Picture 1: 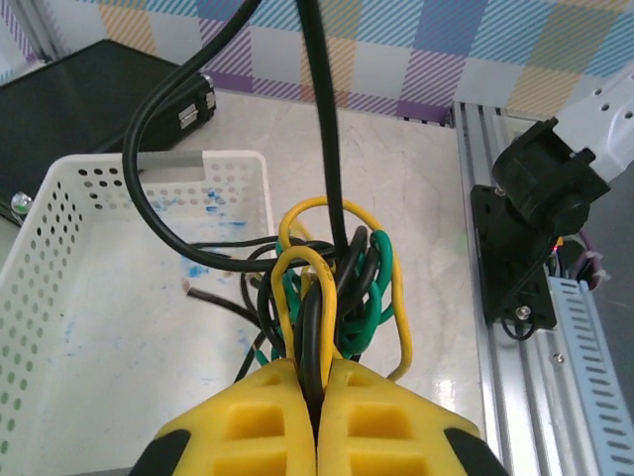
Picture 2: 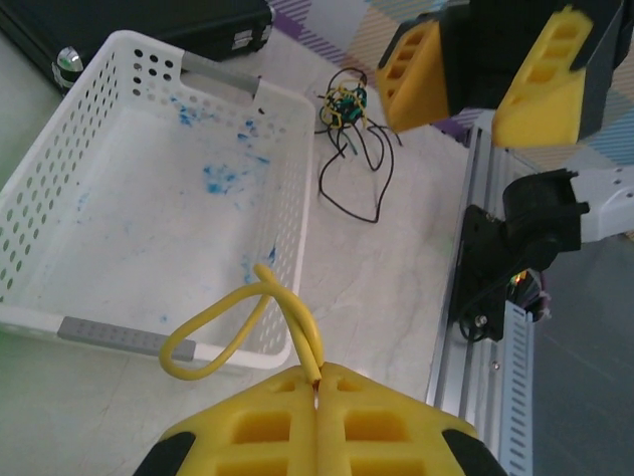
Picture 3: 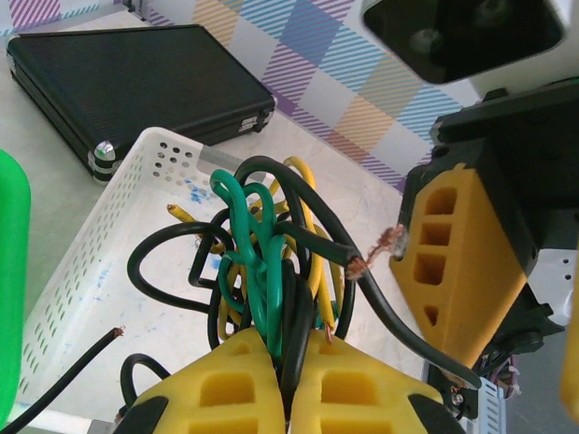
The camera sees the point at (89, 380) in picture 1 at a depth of 33.0 centimetres.
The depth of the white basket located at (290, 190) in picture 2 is 40.8 centimetres.
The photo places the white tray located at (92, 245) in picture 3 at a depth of 33.7 centimetres.
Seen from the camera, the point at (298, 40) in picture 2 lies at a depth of 71.7 centimetres.
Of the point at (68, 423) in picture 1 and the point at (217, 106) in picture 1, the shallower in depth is the point at (68, 423) in picture 1.
